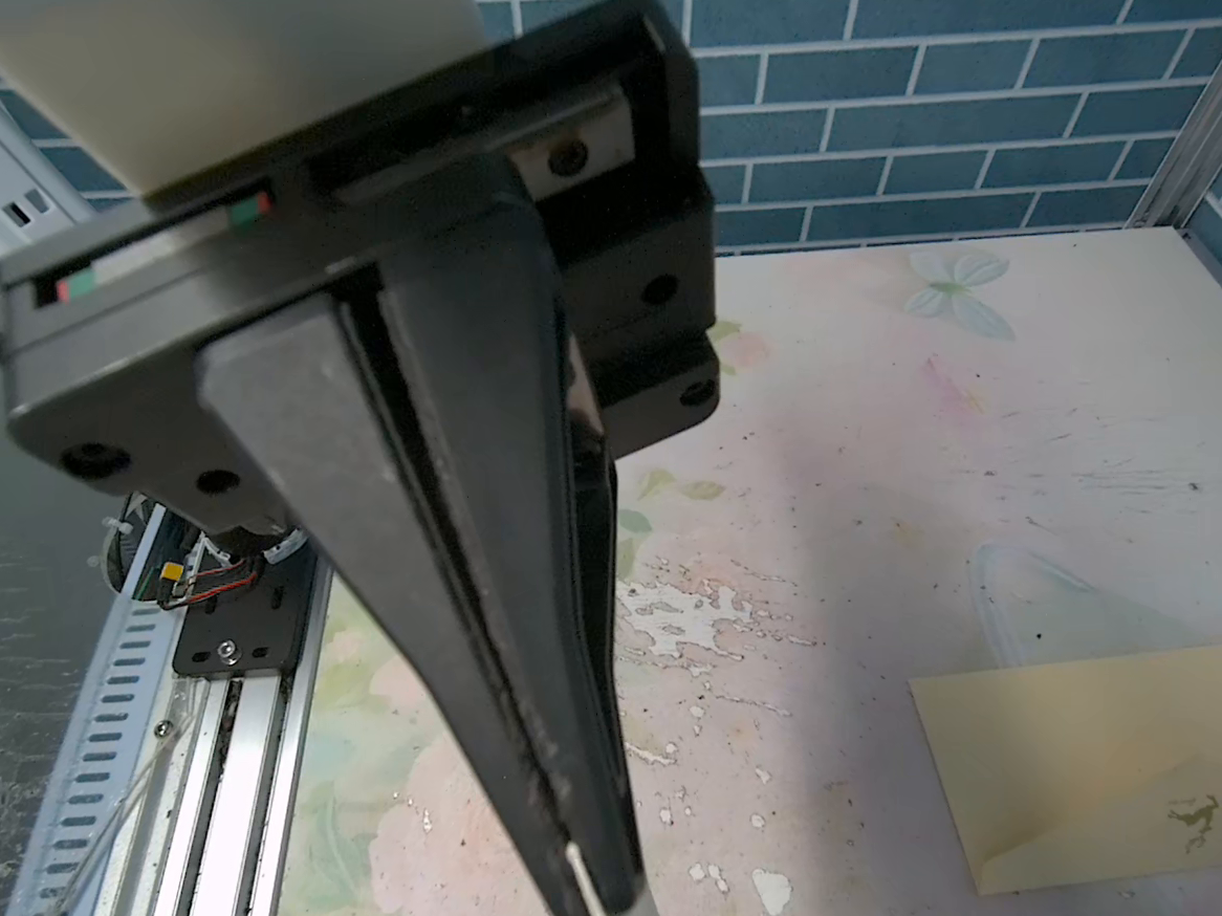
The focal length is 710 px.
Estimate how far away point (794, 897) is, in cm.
35.5
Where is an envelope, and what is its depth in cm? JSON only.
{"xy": [1142, 764], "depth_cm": 38.7}
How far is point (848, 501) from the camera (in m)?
0.483
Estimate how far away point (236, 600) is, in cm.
43.8
